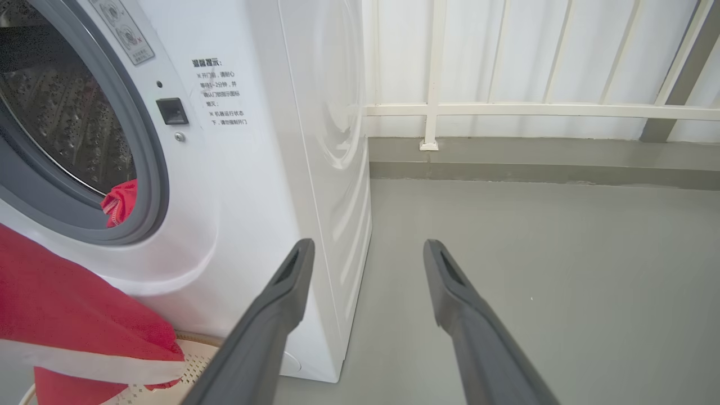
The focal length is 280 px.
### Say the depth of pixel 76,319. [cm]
approx. 28.1 cm

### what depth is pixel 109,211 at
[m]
approx. 0.383 m

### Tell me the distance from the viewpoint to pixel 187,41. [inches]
approx. 7.3 in

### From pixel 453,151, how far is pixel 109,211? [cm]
approx. 110.5 cm

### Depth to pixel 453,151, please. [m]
approx. 1.146 m

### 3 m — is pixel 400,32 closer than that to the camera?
yes

